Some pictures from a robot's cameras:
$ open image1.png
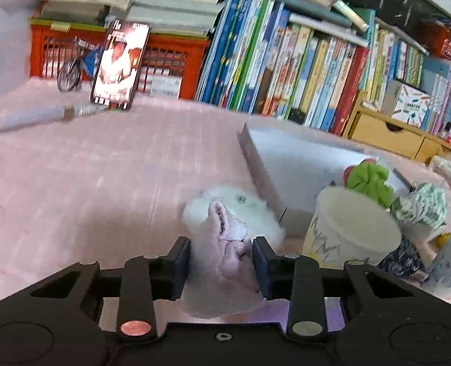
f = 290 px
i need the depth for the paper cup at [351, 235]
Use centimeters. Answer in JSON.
{"result_cm": 17.9}

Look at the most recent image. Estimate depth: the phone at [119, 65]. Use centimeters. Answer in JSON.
{"result_cm": 46.0}

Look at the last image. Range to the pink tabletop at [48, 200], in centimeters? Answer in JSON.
{"result_cm": 25.3}

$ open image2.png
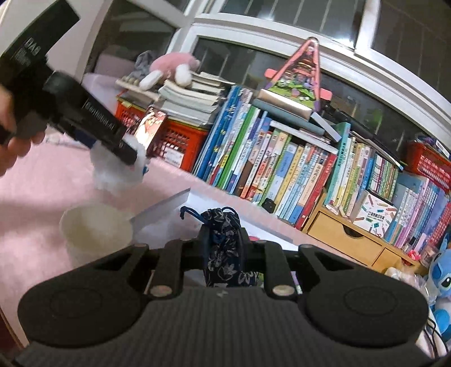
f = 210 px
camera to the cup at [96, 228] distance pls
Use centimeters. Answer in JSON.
{"result_cm": 18.5}

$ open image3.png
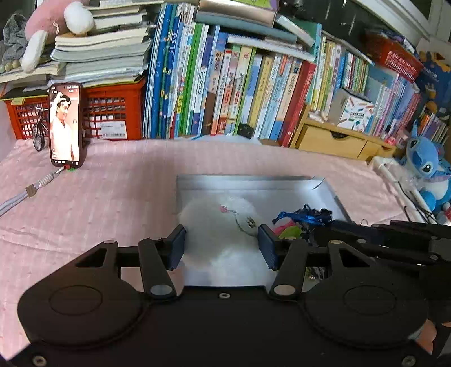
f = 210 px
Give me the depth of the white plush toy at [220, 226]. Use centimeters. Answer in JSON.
{"result_cm": 13.9}

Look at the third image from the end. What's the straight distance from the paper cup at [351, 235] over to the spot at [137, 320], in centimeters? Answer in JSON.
{"result_cm": 15.6}

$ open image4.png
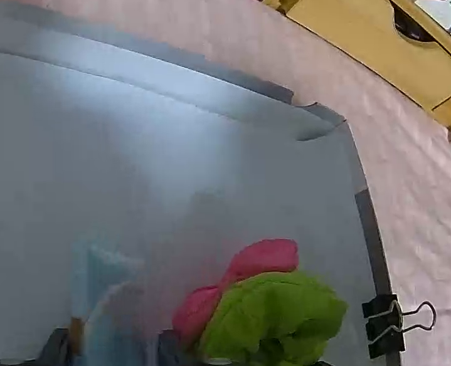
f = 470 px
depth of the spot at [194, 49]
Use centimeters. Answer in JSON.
{"result_cm": 29.5}

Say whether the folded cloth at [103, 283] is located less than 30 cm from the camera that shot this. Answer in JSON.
{"result": true}

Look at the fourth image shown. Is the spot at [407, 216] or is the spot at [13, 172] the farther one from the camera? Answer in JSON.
{"result": "spot at [407, 216]"}

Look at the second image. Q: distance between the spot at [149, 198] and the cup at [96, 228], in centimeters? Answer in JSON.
{"result_cm": 23.2}

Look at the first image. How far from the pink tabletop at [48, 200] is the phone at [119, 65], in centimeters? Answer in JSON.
{"result_cm": 30.6}

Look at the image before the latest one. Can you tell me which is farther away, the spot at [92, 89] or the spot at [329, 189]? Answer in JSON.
{"result": "spot at [329, 189]"}

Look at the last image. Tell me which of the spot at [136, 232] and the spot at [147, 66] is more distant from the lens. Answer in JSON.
{"result": "spot at [147, 66]"}

